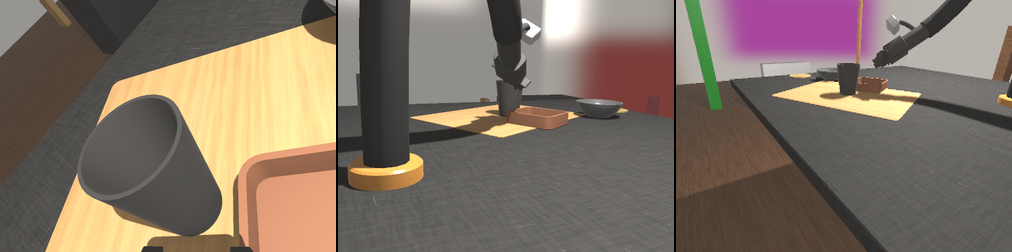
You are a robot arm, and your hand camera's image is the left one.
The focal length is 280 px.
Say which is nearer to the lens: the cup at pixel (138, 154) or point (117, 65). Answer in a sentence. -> The cup at pixel (138, 154) is closer.
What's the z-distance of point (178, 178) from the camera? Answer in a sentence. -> I'd say 15.9 cm.
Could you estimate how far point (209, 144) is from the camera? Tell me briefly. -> 26.4 cm.
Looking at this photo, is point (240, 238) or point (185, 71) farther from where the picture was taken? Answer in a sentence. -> Point (185, 71) sits farther back.
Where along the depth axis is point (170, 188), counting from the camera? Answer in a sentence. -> I'd say 15.8 cm.
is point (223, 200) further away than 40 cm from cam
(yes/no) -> no
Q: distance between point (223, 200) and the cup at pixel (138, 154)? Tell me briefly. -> roughly 7.6 cm
